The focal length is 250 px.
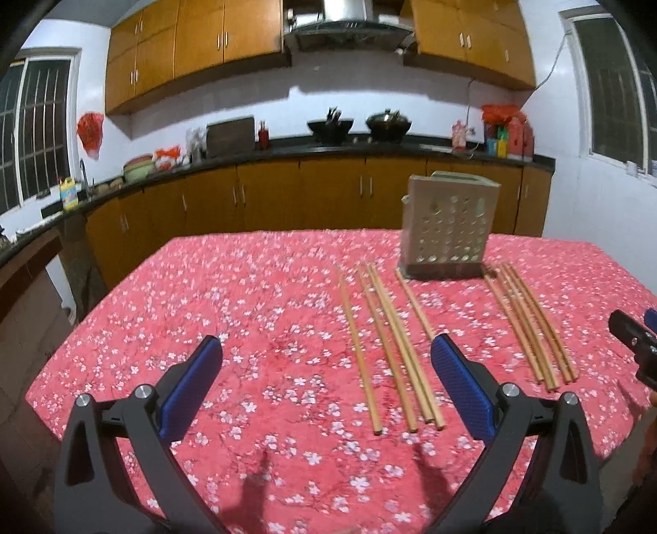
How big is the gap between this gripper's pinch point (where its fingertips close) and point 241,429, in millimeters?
116

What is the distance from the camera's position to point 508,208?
1.422 meters

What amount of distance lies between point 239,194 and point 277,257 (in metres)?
1.167

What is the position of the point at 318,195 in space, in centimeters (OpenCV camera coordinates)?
(-5.5, -42.2, 142.5)

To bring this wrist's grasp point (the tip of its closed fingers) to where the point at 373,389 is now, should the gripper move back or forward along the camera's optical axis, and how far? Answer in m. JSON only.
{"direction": "forward", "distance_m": 0.062}

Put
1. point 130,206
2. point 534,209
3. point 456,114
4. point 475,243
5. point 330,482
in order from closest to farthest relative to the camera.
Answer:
point 330,482
point 475,243
point 130,206
point 534,209
point 456,114

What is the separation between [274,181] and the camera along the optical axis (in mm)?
1380

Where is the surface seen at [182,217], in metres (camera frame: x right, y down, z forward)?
(-0.966, -0.337, 1.463)

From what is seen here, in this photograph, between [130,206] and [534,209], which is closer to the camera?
[130,206]

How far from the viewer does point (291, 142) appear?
1.754 meters

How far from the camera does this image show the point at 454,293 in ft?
0.993

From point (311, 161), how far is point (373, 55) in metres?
1.143

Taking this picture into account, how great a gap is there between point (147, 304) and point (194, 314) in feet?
0.323

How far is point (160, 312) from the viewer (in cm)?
28.6

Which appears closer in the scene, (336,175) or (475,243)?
(475,243)

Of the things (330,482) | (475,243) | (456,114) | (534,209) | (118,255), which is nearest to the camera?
(330,482)

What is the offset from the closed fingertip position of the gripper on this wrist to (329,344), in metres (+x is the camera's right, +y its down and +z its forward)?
(0.002, 0.041, 0.113)

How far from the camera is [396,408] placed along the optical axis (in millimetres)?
173

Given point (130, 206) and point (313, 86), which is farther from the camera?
point (313, 86)

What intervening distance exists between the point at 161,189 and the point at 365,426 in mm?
1778

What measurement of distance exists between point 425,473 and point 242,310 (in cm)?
25.8

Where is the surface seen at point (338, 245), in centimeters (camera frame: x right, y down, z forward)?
(2.0, -4.0, 44.9)

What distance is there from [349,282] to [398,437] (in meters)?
0.219

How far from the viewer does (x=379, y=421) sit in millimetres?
162

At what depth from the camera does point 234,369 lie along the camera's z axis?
8.39 inches

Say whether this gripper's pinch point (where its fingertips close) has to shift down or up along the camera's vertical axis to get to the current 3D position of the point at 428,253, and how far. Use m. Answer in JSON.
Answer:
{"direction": "up", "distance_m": 0.055}

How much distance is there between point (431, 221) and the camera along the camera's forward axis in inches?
11.76
